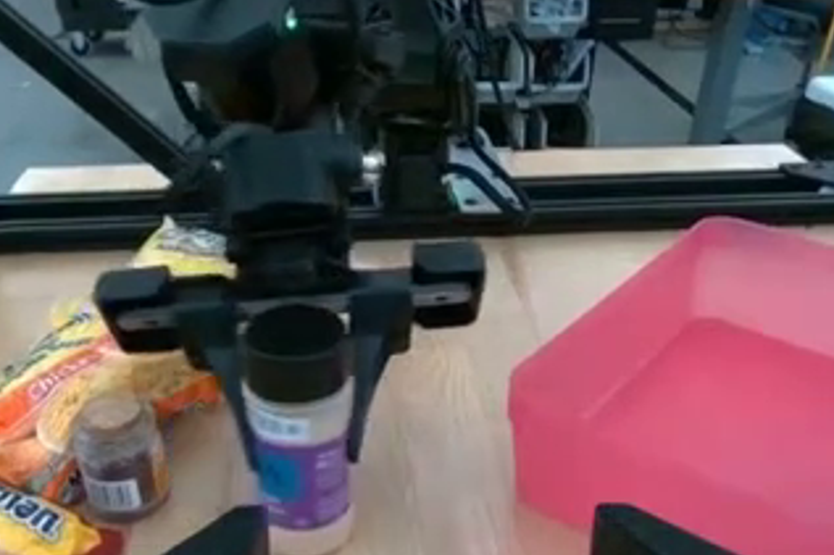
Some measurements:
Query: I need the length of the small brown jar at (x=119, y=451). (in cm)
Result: ~6.2 cm
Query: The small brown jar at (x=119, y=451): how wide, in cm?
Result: ~4.1 cm
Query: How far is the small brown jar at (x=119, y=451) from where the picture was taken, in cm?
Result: ~39.5 cm
